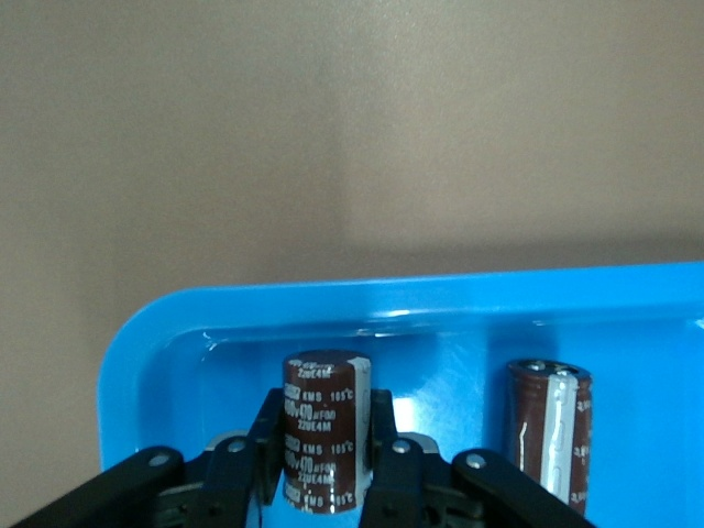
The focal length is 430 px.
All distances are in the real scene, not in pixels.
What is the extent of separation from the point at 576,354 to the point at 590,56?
122 mm

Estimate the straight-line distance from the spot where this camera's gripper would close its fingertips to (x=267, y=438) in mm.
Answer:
42

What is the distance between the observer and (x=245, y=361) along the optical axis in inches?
6.59

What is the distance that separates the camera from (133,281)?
167mm

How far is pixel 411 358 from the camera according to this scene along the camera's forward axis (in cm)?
17.1

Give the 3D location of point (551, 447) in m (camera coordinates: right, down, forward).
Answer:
(0.067, 0.061, 0.144)

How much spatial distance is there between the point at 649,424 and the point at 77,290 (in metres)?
0.240

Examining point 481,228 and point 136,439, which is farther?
point 481,228

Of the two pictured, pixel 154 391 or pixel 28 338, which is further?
pixel 28 338

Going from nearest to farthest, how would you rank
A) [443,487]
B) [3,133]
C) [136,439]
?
[443,487] → [136,439] → [3,133]

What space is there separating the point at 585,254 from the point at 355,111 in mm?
111

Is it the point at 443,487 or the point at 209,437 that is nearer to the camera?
the point at 443,487

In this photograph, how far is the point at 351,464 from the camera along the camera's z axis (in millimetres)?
132

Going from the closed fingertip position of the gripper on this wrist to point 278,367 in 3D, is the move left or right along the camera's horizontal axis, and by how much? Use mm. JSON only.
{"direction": "left", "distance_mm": 20}

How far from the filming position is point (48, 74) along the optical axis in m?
0.162

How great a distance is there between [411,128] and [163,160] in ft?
0.324

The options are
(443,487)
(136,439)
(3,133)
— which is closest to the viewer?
(443,487)

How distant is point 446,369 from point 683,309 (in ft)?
0.295

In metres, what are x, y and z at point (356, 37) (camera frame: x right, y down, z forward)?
(0.001, -0.091, 0.168)

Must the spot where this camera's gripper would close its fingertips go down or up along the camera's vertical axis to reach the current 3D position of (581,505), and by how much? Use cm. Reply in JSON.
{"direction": "down", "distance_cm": 1.9}

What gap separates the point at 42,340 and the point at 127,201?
0.064 metres

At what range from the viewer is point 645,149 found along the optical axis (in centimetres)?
17.6

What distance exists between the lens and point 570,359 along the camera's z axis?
17.4 cm

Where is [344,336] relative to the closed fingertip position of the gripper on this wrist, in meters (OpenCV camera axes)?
(0.006, -0.036, 0.005)

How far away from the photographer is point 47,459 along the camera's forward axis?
16.8cm

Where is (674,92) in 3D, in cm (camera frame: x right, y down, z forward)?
(13.3, -7.3, 17.6)

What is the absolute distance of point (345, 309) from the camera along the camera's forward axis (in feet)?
0.456
